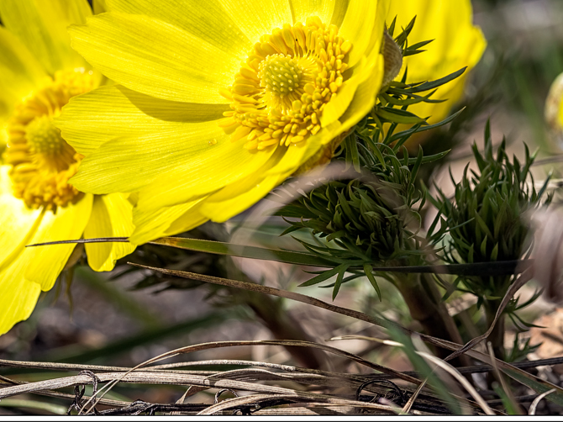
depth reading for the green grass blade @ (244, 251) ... 5 inches.
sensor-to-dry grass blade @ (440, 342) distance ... 5 inches.
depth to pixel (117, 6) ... 5 inches.
